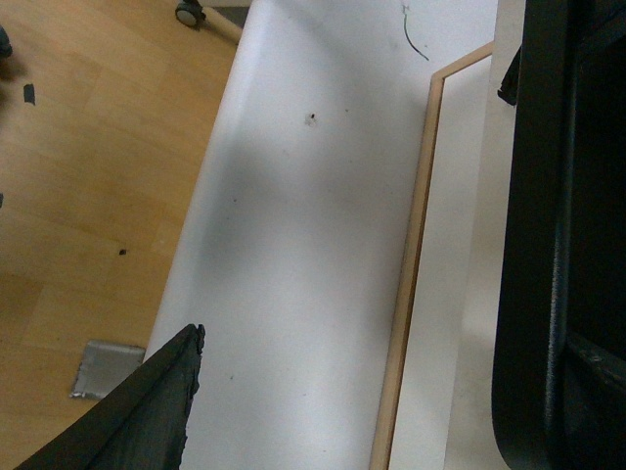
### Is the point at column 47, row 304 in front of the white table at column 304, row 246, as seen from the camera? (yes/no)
no

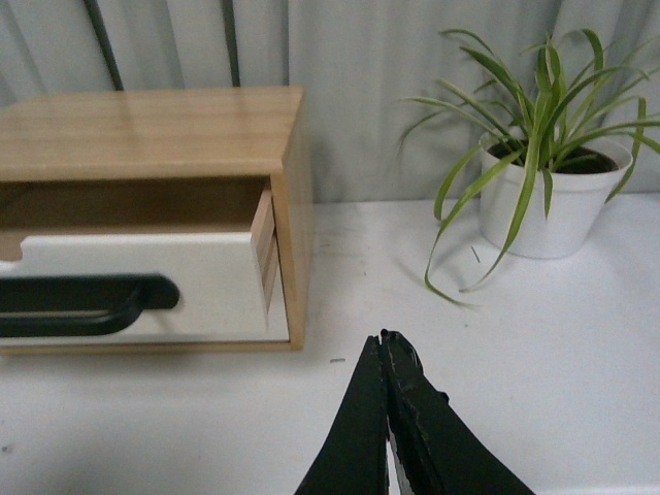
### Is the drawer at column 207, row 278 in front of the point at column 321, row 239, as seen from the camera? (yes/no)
yes

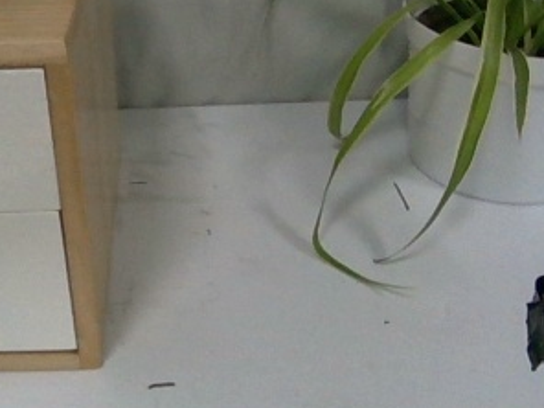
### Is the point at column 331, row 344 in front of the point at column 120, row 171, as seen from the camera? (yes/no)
yes

